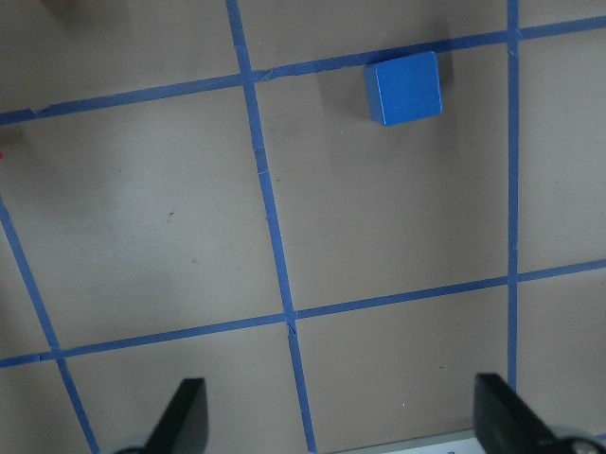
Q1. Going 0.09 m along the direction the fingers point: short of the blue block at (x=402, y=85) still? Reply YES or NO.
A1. YES.

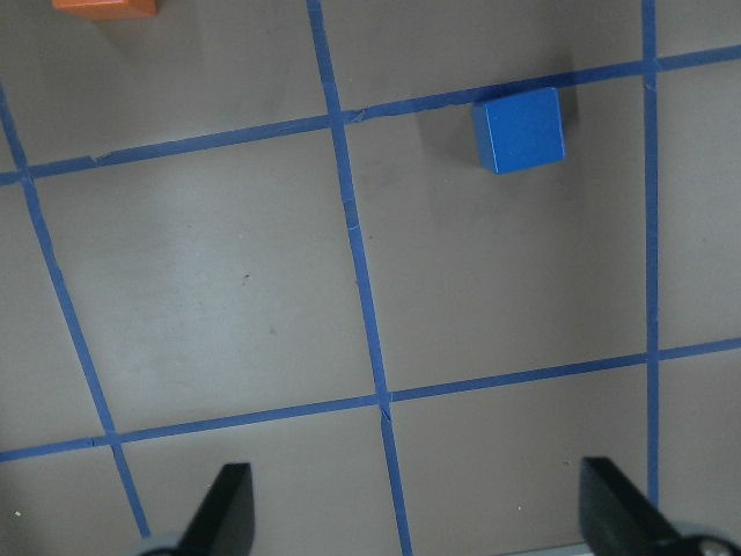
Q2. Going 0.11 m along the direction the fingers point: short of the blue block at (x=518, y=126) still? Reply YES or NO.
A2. YES.

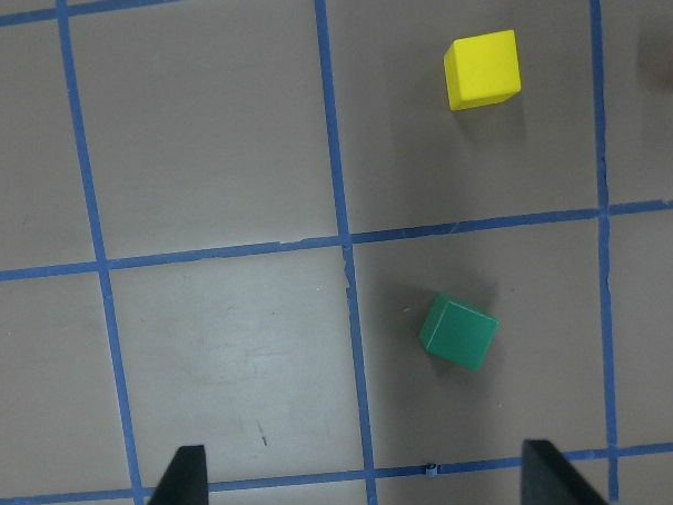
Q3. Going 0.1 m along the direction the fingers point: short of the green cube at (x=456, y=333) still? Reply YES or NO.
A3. YES.

